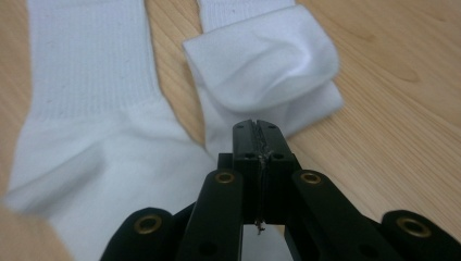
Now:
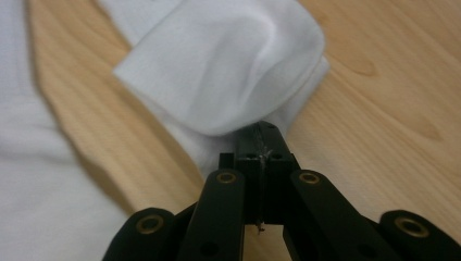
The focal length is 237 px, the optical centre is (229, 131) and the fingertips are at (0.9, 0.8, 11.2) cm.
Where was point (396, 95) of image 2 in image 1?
[437, 97]
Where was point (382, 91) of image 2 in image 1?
[425, 94]
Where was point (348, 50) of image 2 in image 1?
[394, 62]
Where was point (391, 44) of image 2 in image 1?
[430, 56]
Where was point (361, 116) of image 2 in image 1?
[409, 114]
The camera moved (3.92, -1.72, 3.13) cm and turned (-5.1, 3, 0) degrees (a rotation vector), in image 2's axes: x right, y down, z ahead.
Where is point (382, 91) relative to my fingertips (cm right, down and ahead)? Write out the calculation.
Same point in image 1: (425, 94)
Lens distortion: small
With the camera's turn undone = (425, 94) rotated by (5.1, -3, 0) degrees = (408, 74)
Parallax in x = 408 - 382 = 26 px
Pixels from centre = 408 - 229 = 179 px
Depth = (focal length * move right - pixels from centre * move ahead) / parallax = (237 * 3.92 - 179 * 3.13) / 26 = (929.04 - 560.27) / 26 = 368.77 / 26 = 14.2 cm
Right of the camera = (x - centre x) * depth / focal length = (382 - 229) * 14.2 / 237 = 9.2 cm
Down from the camera = (y - centre y) * depth / focal length = (91 - 131) * 14.2 / 237 = -2.4 cm
Offset = (right, down, depth) - fingertips = (9.2, -2.4, 14.2) - (0.9, 0.8, 11.2) = (8.3, -3.2, 3.0) cm
Would closing now pinch that exact spot? no
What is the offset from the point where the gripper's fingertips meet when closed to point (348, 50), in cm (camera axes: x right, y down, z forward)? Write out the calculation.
Same point in image 1: (394, 62)
Lens distortion: small
With the camera's turn undone = (394, 62) rotated by (5.1, -3, 0) degrees = (381, 41)
Parallax in x = 381 - 348 = 33 px
Pixels from centre = 381 - 229 = 152 px
Depth = (focal length * move right - pixels from centre * move ahead) / parallax = (237 * 3.92 - 152 * 3.13) / 33 = (929.04 - 475.76) / 33 = 453.28 / 33 = 13.7 cm
Right of the camera = (x - centre x) * depth / focal length = (348 - 229) * 13.7 / 237 = 6.9 cm
Down from the camera = (y - centre y) * depth / focal length = (50 - 131) * 13.7 / 237 = -4.7 cm
Offset = (right, down, depth) - fingertips = (6.9, -4.7, 13.7) - (0.9, 0.8, 11.2) = (6.0, -5.5, 2.5) cm
Would closing now pinch that exact spot? no
